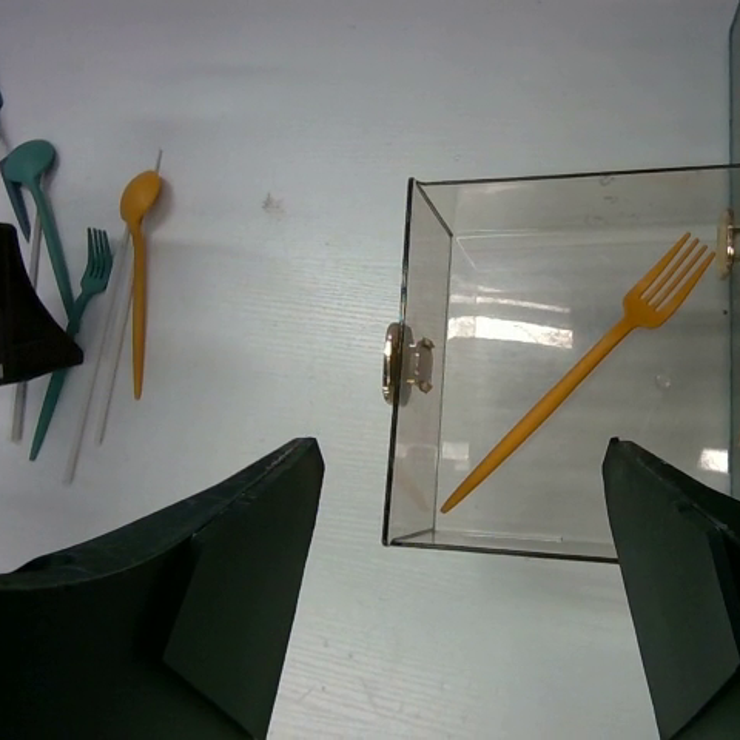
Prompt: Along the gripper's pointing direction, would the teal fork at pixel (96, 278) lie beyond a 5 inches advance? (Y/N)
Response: Y

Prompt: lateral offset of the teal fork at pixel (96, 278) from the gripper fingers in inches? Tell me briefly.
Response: For the teal fork at pixel (96, 278): 11 inches left.

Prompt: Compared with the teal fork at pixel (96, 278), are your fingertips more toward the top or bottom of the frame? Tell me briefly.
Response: The fingertips are closer to the bottom edge than the teal fork at pixel (96, 278).

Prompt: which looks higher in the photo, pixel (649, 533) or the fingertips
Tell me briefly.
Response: In the photo, the fingertips appear higher than pixel (649, 533).

